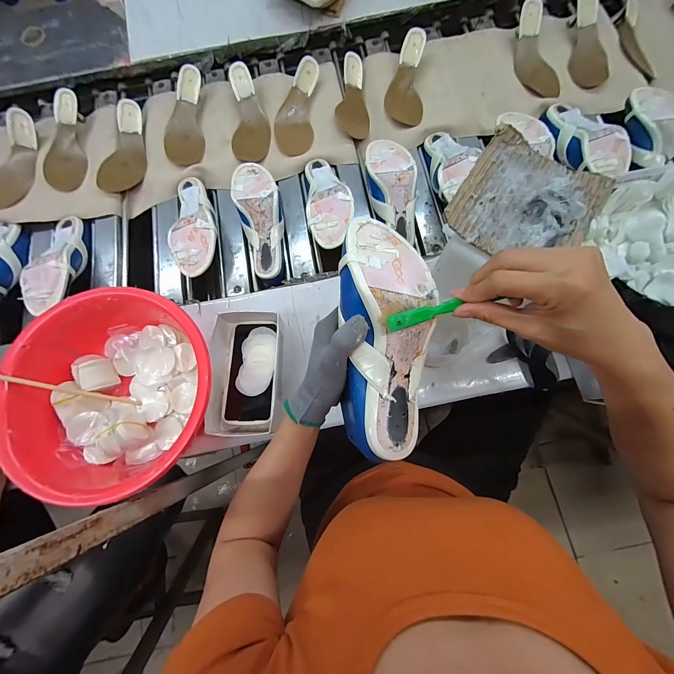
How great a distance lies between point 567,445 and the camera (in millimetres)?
1109

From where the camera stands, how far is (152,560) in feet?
2.694

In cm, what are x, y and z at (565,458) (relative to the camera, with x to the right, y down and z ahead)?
(86.5, 45.9, 112.3)

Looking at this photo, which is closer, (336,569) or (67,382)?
(336,569)

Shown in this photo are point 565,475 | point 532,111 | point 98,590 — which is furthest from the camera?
point 565,475

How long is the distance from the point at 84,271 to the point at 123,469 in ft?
1.355

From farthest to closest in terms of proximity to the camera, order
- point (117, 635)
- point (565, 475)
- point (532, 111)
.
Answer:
point (565, 475)
point (117, 635)
point (532, 111)

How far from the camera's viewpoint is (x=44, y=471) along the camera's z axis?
15.47 inches

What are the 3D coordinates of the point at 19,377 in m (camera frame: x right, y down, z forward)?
(-0.449, 0.057, 0.418)

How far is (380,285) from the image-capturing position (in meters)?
0.259

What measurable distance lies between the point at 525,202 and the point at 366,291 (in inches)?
10.64

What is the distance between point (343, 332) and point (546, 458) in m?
1.325

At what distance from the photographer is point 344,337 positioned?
0.262 meters

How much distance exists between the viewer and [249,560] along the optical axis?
286 mm

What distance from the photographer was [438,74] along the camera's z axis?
70.3cm

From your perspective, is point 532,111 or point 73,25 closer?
point 532,111

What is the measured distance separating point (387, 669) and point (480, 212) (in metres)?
0.428

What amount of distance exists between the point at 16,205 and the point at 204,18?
0.628m

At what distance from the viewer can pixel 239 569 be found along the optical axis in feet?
0.912

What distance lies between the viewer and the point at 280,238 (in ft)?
1.945

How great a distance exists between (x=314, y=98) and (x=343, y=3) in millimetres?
243

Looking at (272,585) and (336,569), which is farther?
(272,585)

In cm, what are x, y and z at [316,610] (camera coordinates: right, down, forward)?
(-1.4, 19.2, 20.8)
